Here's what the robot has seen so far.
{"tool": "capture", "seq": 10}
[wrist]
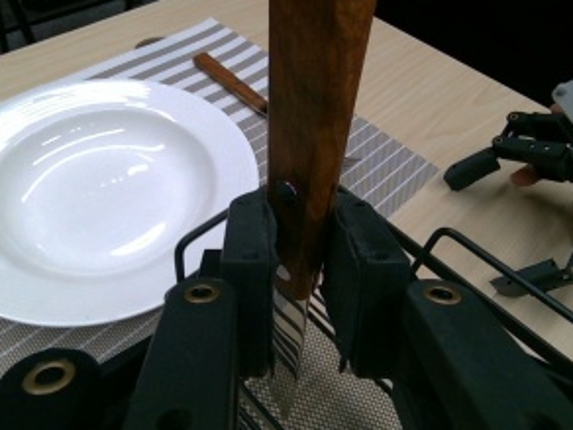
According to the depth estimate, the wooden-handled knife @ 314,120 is 0.076 m from the camera.
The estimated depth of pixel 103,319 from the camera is 0.217 m.
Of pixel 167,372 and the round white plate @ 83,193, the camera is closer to pixel 167,372.
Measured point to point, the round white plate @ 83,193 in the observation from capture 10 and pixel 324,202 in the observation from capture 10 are 0.256 m apart.
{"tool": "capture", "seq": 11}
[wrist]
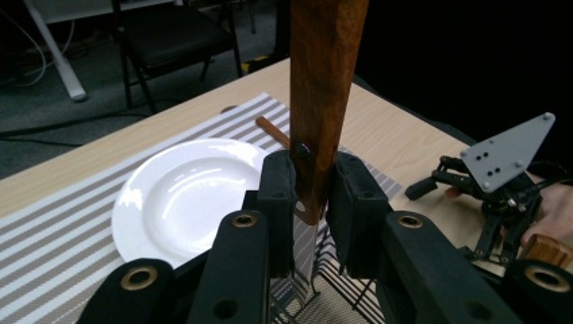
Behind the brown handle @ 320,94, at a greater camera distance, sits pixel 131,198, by 0.266 m.
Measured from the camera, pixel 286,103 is 0.539 m away.
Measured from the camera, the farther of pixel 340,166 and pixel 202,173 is pixel 202,173.
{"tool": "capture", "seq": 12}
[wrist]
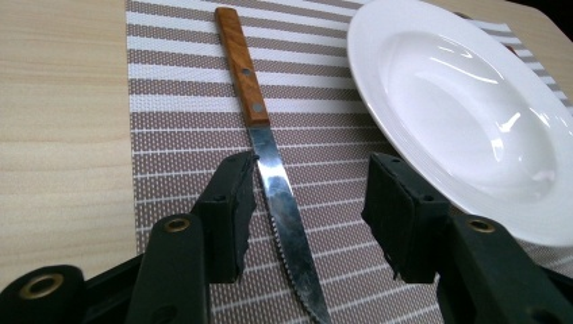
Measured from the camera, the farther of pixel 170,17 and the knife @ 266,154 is pixel 170,17.
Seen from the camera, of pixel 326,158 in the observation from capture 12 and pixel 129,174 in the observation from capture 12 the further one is pixel 326,158 in the observation from capture 12.
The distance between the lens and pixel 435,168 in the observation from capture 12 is 0.168 m.
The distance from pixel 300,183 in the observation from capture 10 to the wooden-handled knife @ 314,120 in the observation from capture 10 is 0.016 m.
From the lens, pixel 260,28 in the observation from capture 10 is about 0.469 m away.
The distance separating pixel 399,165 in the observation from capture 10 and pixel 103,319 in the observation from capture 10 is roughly 0.259 m.
